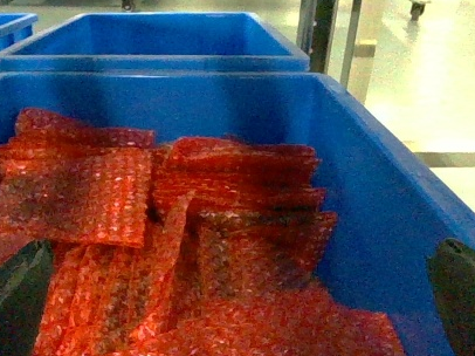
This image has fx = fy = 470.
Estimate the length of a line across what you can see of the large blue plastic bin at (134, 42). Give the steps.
Physical size: about 34.8 cm
Edges: (22, 42), (290, 42)
Size in pixels = 290 - 22 = 268 px
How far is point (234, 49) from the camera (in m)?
0.95
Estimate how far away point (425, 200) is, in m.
0.24
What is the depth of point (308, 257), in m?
0.39
